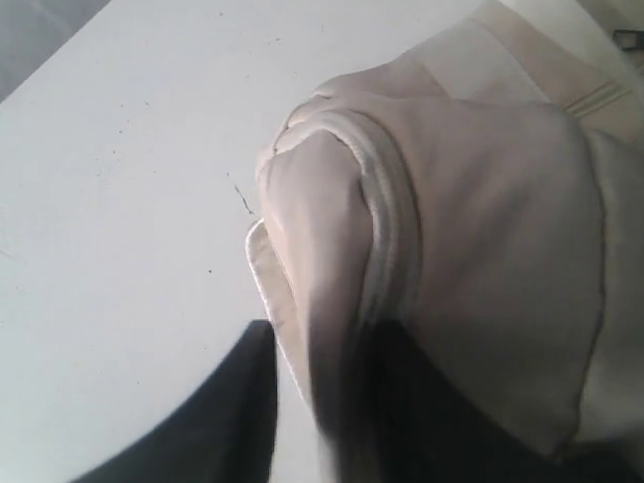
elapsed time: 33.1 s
is the surface at (375, 426) further away than 220 millimeters from cam
no
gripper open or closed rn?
Can't tell for sure, the fingers are too blurry
Give me the direct distance from the white table at (112, 203) to the surface at (200, 464). Tell me briefly.
Roughly 403 millimeters.
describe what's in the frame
A crumpled pale pinkish fabric item lies on a white speckled surface, with dark blurry gripper fingers at the bottom edge.
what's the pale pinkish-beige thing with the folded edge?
It looks like a piece of soft fabric, possibly a garment or a cloth bag.
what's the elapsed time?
33.1 s
Between the surface at (375, 426) and the surface at (143, 206), how far is it? Tell me briefly.
Close to 349 millimeters.
